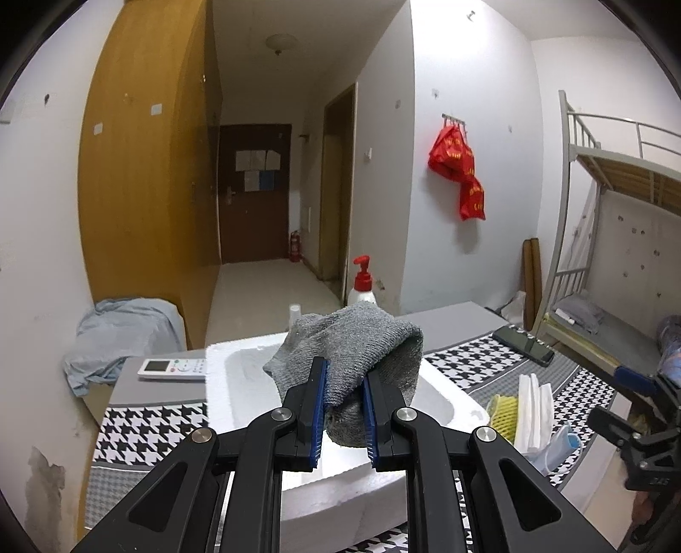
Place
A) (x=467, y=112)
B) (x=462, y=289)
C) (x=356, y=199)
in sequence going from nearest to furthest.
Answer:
(x=467, y=112)
(x=462, y=289)
(x=356, y=199)

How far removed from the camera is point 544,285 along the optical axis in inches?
77.72

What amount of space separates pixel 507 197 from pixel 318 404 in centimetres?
218.3

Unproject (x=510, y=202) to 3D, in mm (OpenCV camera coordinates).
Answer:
(1340, -749, 1676)

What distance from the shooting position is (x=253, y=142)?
10.139 feet

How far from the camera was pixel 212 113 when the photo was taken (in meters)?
2.085

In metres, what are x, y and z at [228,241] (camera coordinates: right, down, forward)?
(-1.657, -0.798, 3.497)

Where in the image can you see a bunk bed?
(621,337)

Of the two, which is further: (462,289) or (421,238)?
(462,289)

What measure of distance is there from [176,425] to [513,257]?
95.48 inches

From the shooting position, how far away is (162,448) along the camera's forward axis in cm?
24.6

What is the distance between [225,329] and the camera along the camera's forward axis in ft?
6.437

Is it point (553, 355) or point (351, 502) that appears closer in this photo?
point (351, 502)

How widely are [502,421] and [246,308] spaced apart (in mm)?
2343

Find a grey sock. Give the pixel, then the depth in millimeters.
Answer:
(357,340), 112 millimeters

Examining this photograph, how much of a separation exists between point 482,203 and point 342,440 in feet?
5.693

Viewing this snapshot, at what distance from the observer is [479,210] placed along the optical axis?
4.778 ft

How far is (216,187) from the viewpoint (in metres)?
3.160

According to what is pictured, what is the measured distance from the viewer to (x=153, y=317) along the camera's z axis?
3.283 ft
